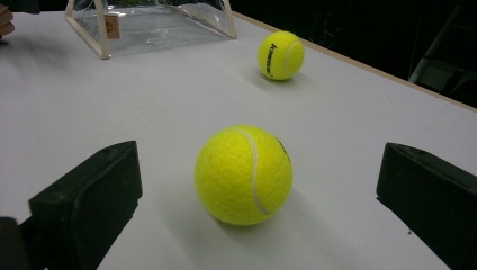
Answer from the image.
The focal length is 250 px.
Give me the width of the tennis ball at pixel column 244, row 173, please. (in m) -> 0.059 metres
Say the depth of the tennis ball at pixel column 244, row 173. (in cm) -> 13.6 centimetres
